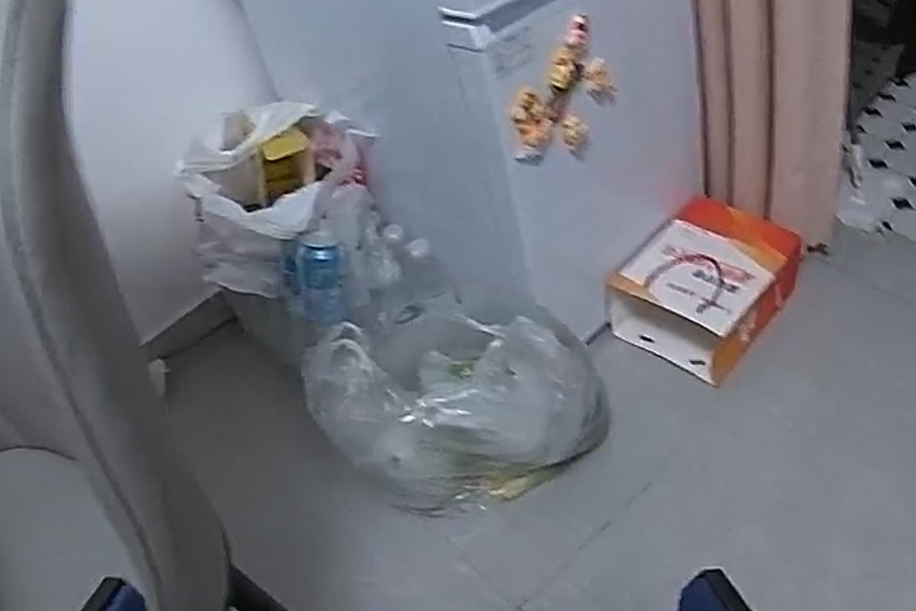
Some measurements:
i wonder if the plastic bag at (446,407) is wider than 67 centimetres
No.
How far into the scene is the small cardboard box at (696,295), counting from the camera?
Approx. 106.2 centimetres.
